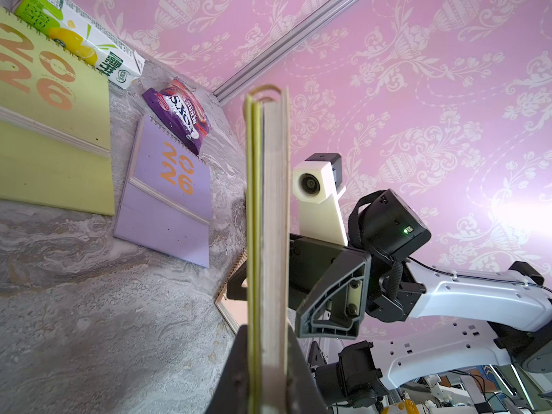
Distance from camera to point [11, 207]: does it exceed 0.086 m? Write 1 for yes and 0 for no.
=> 1
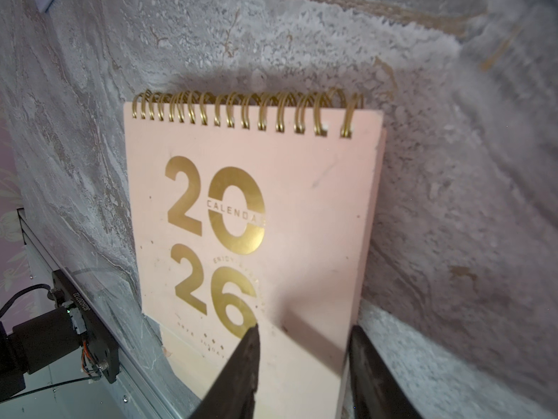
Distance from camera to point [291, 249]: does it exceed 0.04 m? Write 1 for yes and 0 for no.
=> 1
